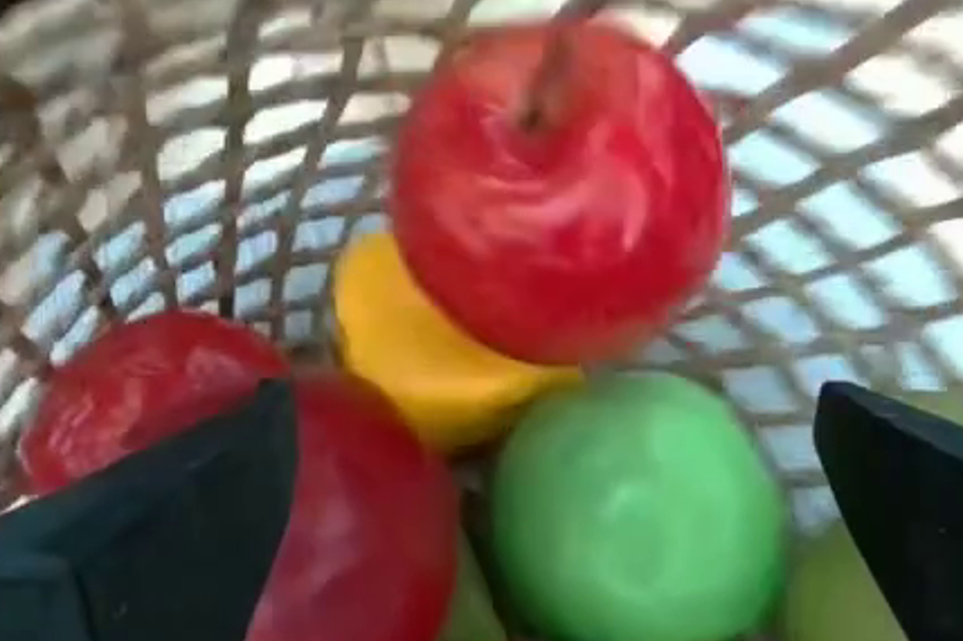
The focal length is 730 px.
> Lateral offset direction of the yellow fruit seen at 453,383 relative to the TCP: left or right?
Left
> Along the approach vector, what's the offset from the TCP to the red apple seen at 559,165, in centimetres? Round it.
3 centimetres
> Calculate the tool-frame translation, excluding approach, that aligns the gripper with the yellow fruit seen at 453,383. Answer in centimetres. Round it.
2 centimetres to the left, 3 centimetres down
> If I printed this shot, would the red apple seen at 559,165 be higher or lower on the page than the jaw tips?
Higher
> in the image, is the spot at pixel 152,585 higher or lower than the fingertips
Lower
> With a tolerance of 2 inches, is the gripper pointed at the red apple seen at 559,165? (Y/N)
Y
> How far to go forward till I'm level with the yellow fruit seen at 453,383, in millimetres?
64 millimetres
